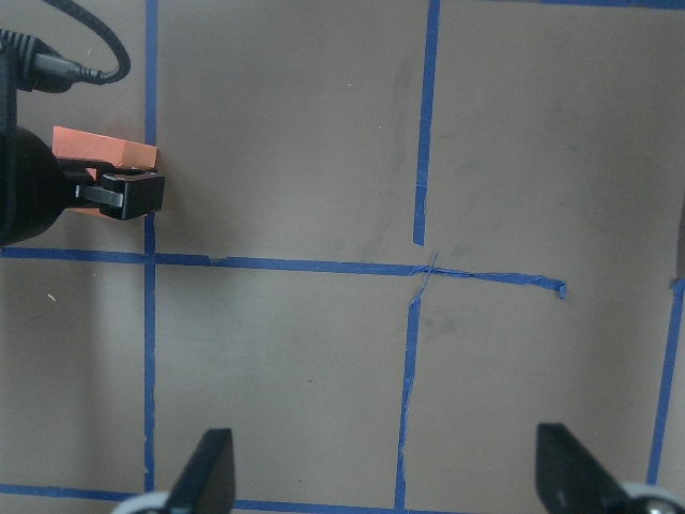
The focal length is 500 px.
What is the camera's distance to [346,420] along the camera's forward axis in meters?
0.476

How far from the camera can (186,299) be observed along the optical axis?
46.5cm

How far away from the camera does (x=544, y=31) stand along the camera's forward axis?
1.395 feet

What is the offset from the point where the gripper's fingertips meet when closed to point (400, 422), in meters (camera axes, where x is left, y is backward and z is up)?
(-0.042, -0.315, -0.099)

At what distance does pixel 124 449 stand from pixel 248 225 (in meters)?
0.254

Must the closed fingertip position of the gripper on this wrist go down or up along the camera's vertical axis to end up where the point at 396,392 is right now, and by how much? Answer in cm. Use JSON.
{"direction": "down", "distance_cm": 6.9}

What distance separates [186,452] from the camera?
0.485 meters

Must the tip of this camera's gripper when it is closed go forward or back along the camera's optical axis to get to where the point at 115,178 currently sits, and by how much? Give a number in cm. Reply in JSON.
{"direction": "forward", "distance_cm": 18.2}

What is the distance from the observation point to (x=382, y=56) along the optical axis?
1.416 ft

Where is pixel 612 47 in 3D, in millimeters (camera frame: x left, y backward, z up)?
(-231, -425, 181)

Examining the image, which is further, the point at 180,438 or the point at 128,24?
the point at 180,438

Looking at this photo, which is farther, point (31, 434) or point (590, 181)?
point (31, 434)

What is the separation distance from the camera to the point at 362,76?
43.4 cm

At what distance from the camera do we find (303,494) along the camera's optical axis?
19.19 inches

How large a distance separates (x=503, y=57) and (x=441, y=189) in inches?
4.87

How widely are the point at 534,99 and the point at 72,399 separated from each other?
51.3 cm

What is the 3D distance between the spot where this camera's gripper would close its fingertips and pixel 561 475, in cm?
5.5

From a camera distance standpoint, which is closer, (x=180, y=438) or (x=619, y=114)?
(x=619, y=114)

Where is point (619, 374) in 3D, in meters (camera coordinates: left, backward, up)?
(-0.257, -0.463, -0.108)

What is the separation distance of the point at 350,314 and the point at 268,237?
10.4 centimetres

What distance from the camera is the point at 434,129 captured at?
439 millimetres

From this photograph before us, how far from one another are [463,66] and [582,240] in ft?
0.615

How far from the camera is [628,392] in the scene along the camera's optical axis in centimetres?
46.5

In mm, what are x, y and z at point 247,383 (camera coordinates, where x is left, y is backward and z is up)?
(92, -474, -119)
